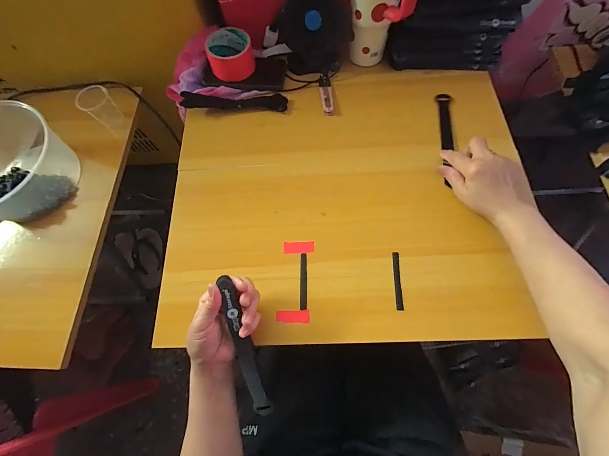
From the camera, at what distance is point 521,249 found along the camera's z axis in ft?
1.173

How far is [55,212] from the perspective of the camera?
1.786 feet

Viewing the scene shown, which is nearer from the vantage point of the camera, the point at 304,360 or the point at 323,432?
the point at 323,432

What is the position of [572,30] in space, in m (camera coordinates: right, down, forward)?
(0.557, -0.412, 0.557)

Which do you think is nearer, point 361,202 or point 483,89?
point 361,202

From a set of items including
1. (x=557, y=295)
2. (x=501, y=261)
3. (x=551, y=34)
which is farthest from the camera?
(x=551, y=34)

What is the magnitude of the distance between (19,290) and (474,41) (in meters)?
0.996

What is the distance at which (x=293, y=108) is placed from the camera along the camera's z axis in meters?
0.524

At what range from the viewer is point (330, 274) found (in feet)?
1.350

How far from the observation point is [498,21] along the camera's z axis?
0.459 metres

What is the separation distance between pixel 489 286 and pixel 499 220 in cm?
9.4

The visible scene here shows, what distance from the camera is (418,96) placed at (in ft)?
1.636

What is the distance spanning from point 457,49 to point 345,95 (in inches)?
10.07

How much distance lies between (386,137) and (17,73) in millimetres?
963

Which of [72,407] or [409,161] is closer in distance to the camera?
[409,161]

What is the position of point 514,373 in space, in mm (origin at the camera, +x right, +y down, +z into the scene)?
(616, 426, 785)

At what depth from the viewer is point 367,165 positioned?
0.457 m

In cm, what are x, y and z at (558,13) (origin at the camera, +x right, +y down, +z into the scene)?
(50.4, -42.6, 53.2)

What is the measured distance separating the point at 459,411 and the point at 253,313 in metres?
0.808

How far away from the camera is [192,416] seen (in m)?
0.354

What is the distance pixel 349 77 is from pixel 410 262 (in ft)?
1.274

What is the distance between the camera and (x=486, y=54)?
51.6cm

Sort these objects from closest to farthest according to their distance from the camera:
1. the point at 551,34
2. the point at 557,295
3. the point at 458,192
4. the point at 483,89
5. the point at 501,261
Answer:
the point at 557,295
the point at 501,261
the point at 458,192
the point at 483,89
the point at 551,34
